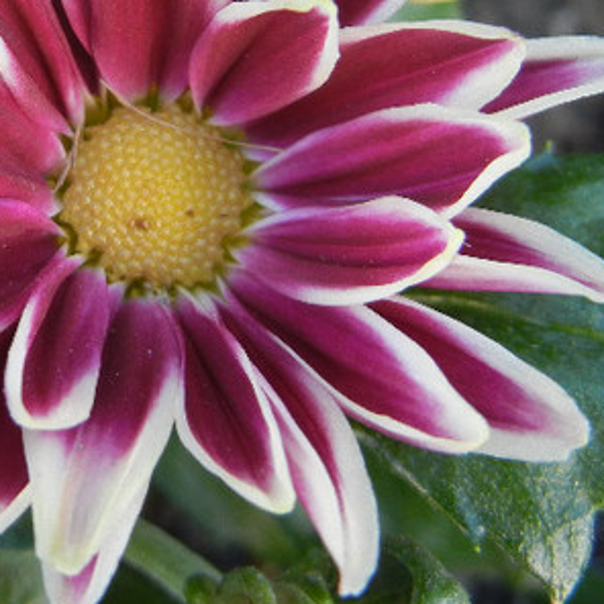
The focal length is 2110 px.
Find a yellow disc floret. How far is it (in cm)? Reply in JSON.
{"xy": [156, 196], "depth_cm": 15.8}
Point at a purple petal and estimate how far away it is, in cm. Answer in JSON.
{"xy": [319, 458], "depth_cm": 14.3}
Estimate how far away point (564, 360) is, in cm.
17.3
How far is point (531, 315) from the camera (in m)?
0.175
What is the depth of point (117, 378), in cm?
15.0
